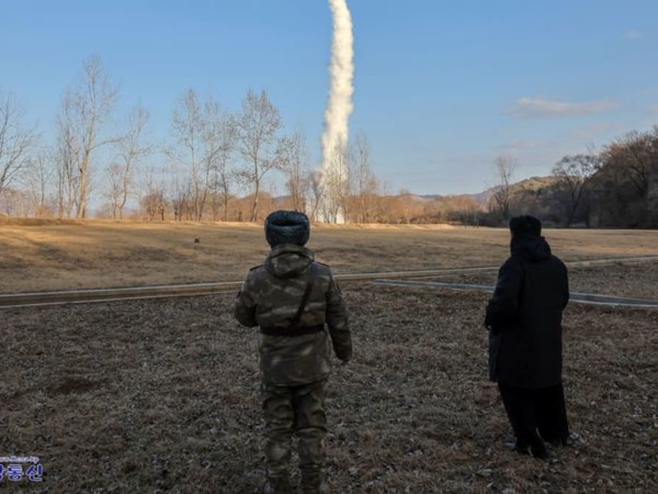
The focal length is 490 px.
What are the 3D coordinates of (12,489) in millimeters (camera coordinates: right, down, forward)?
(-2264, 1729, 3474)

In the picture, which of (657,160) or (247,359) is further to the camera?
(657,160)

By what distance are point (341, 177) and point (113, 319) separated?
52136 millimetres

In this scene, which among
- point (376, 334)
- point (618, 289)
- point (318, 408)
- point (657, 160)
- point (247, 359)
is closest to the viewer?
point (318, 408)

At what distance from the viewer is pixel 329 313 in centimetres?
330

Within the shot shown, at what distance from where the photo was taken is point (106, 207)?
48.1 m

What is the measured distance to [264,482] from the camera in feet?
11.6

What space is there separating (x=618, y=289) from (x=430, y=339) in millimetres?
6768

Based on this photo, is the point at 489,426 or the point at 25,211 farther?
the point at 25,211

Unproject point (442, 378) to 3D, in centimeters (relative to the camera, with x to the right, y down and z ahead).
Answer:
(134, 156, 580)

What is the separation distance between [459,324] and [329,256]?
13.6 metres

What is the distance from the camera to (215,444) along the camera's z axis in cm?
412

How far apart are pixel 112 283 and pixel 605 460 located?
13.7m

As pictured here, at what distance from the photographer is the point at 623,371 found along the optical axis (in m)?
5.87

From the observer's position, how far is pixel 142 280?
49.6 ft

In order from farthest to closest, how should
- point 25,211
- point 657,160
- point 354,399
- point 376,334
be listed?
point 657,160, point 25,211, point 376,334, point 354,399

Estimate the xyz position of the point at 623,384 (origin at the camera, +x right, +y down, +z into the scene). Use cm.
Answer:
(323, 151, 542)

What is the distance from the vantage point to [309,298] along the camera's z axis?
3.18 metres

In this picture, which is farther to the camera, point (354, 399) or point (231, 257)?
point (231, 257)

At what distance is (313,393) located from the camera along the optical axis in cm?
326

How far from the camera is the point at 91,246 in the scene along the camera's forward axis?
22019 millimetres

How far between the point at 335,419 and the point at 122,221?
34.7m

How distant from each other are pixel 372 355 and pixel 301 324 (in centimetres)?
398
